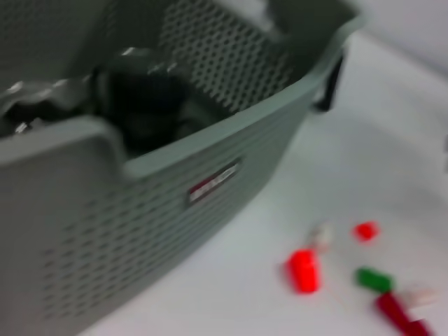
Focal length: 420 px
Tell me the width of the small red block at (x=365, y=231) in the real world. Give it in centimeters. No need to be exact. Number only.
2
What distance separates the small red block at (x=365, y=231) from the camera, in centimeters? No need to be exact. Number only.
43
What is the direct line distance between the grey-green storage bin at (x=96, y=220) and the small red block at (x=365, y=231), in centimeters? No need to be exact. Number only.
31
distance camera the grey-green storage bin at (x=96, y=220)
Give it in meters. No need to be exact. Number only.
0.20
